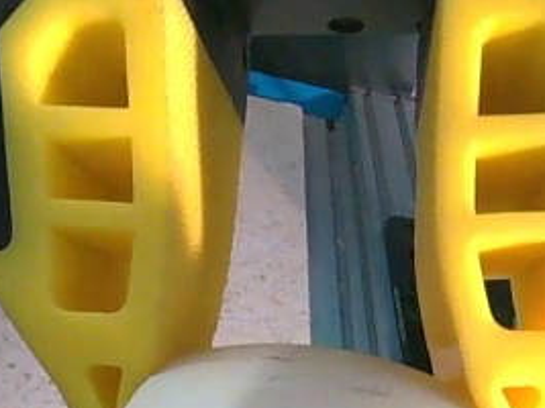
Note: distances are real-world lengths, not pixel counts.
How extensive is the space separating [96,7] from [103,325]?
3.6cm

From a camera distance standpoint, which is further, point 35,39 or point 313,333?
point 313,333

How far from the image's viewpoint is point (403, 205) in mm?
593

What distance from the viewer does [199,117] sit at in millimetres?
97

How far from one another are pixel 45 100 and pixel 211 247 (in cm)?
2.8

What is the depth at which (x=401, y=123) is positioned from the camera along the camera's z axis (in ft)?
2.30

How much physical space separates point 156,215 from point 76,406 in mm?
26

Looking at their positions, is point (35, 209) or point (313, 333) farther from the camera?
point (313, 333)

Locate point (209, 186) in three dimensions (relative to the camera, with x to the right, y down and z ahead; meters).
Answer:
(-0.008, -0.002, 0.102)

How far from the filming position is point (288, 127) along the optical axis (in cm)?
65.1

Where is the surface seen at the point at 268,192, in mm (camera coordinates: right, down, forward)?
(-3, -7, 564)

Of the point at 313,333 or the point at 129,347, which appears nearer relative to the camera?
the point at 129,347

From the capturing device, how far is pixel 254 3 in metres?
0.13

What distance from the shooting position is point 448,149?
8.7 centimetres

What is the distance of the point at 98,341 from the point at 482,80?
0.181 feet

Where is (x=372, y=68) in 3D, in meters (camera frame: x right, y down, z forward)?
(0.092, -0.123, 0.731)

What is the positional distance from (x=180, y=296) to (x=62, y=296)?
0.55 inches

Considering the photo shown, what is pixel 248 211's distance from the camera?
0.54 metres

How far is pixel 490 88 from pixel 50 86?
0.171 ft

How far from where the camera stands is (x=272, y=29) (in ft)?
0.47

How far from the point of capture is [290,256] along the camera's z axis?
51.0 centimetres
